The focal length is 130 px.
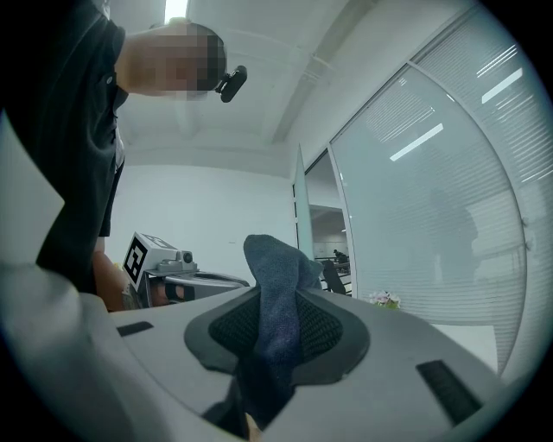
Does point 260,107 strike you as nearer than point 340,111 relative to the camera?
No

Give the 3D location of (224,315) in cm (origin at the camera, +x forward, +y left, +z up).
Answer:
(6.0, 3.0, -5.3)

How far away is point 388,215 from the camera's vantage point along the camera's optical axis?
2.303 feet

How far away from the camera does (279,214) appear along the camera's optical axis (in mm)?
1878

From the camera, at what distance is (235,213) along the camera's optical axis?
1.712 metres

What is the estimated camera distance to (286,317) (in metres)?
0.083

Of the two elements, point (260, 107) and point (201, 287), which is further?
point (260, 107)

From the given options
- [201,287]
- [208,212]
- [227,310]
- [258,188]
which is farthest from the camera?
[258,188]

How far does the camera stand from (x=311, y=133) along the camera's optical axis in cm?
152.0

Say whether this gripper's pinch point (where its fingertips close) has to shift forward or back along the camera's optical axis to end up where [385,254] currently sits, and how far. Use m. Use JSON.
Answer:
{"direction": "forward", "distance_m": 0.597}

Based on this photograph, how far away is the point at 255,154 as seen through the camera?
206.0cm

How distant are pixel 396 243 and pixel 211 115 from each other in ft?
9.457

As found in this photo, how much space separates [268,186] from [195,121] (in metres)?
1.753

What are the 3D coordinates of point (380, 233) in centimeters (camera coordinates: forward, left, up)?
(75.2, -70.2, -8.9)

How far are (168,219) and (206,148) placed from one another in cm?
129.6

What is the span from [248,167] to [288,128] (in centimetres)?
111.2

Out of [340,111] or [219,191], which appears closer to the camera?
[340,111]

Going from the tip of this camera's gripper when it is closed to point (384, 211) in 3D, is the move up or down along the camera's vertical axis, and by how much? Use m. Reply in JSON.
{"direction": "up", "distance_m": 0.116}

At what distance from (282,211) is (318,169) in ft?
2.497

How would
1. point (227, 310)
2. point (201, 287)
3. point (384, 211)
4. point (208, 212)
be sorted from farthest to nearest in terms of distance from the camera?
point (208, 212), point (384, 211), point (201, 287), point (227, 310)

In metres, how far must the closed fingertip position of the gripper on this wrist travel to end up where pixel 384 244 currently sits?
0.950

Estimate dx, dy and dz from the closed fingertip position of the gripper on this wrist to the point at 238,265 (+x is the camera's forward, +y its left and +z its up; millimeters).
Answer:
(1450, 478, -515)

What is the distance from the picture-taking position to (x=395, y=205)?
657 millimetres

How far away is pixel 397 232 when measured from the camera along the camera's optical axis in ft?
2.103

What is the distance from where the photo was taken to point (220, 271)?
4.864 ft

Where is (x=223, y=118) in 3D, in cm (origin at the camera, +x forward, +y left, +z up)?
(182.6, 93.7, 176.4)

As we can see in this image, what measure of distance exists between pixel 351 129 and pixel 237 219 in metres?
1.638
